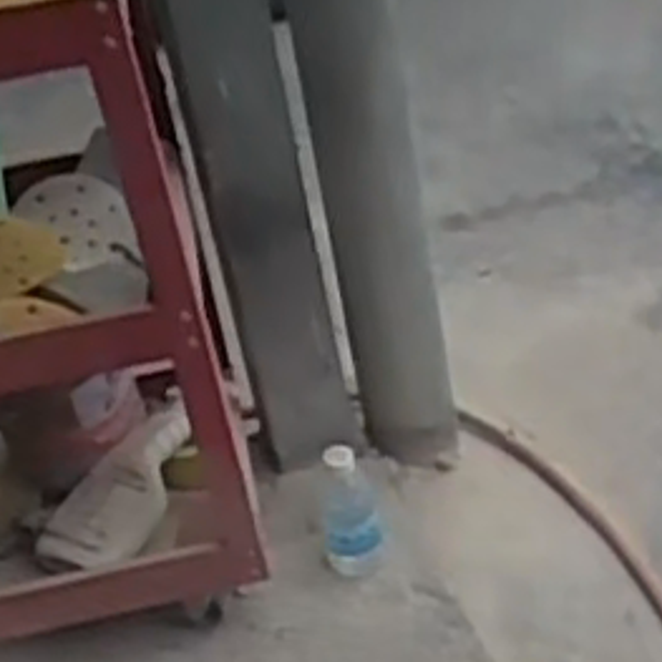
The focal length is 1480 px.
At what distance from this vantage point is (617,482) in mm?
1790

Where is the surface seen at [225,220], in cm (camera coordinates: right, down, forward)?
(-11.5, -12.1, 162.7)

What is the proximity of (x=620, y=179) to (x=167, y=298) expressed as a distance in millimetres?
1183

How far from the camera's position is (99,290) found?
145.8 cm

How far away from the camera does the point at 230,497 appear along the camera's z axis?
1.545 meters

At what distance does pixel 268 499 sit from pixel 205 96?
0.505 meters

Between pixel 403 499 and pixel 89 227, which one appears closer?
pixel 89 227

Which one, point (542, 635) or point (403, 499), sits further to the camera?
point (403, 499)

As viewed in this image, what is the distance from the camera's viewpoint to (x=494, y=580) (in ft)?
5.449

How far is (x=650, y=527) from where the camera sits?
5.662 ft

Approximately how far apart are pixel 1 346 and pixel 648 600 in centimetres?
75.4

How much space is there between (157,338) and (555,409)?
2.299 feet

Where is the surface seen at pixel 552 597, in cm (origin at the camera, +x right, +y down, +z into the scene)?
(24.6, 29.7, 163.6)

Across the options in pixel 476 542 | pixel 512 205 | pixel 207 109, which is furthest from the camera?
pixel 512 205

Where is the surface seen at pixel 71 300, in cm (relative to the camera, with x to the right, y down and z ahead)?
(-24.6, -2.9, 142.8)

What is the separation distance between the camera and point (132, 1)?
148.0 cm

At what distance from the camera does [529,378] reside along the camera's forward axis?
1.957 meters

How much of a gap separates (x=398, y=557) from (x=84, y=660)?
36.1cm

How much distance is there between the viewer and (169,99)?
5.434 ft

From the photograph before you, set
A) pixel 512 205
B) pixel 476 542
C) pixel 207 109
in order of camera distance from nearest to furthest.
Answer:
1. pixel 207 109
2. pixel 476 542
3. pixel 512 205

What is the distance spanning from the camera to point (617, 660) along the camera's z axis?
1.555 m

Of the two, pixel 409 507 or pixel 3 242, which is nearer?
pixel 3 242

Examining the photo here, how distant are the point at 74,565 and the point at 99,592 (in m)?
0.052
